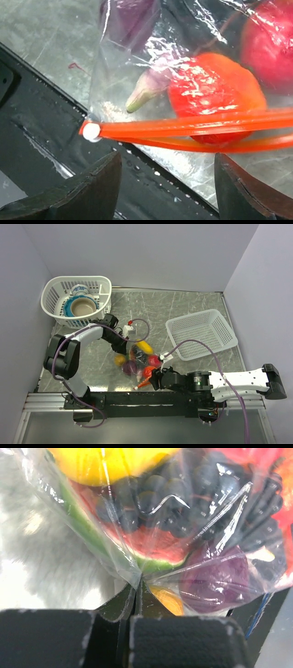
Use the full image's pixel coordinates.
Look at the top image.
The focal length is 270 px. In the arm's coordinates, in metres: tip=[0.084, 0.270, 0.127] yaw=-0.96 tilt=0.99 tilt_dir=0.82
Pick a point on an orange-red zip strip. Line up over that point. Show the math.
Orange-red zip strip: pixel (239, 125)
Going straight down, the gripper lands at: (209, 155)
Offset right in the picture ≈ 0.038 m
Offset up in the picture ≈ 0.021 m
Picture right, in the arm's axes = (cos(yaw), sin(yaw)) = (cos(-0.96), sin(-0.96)) = (0.574, -0.819)
Picture up, in the arm's axes = (-sin(yaw), cos(yaw)) = (0.819, 0.574)
Move = offset right × picture right + offset up × picture up = 0.038 × (0.574, -0.819) + 0.021 × (0.819, 0.574) = (0.039, -0.019) m
Goal = tip + move = (0.084, 0.270) + (0.039, -0.019) = (0.123, 0.251) m
Length of the move = √(0.039² + (-0.019)²) = 0.043 m
Lined up to begin with (within 0.02 m)? 0.043 ≥ 0.02, so no
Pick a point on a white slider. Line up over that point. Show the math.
White slider: pixel (91, 131)
Going straight down, the gripper lands at: (209, 155)
Offset right in the picture ≈ -0.088 m
Offset up in the picture ≈ 0.021 m
Picture right, in the arm's axes = (cos(yaw), sin(yaw)) = (cos(-0.96), sin(-0.96)) = (0.574, -0.819)
Picture up, in the arm's axes = (-sin(yaw), cos(yaw)) = (0.819, 0.574)
Move = offset right × picture right + offset up × picture up = -0.088 × (0.574, -0.819) + 0.021 × (0.819, 0.574) = (-0.033, 0.084) m
Goal = tip + move = (0.084, 0.270) + (-0.033, 0.084) = (0.051, 0.354) m
Length of the move = √((-0.033)² + 0.084²) = 0.090 m
Lined up to begin with (within 0.02 m)? 0.090 ≥ 0.02, so no
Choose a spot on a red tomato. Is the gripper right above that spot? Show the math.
Red tomato: pixel (290, 39)
Going straight down, the gripper lands at: (209, 155)
Offset right in the picture ≈ 0.072 m
Offset up in the picture ≈ 0.080 m
Picture right, in the arm's axes = (cos(yaw), sin(yaw)) = (cos(-0.96), sin(-0.96)) = (0.574, -0.819)
Picture up, in the arm's axes = (-sin(yaw), cos(yaw)) = (0.819, 0.574)
Move = offset right × picture right + offset up × picture up = 0.072 × (0.574, -0.819) + 0.080 × (0.819, 0.574) = (0.107, -0.013) m
Goal = tip + move = (0.084, 0.270) + (0.107, -0.013) = (0.191, 0.257) m
Length of the move = √(0.107² + (-0.013)²) = 0.108 m
Lined up (within 0.02 m)? 0.108 ≥ 0.02, so no
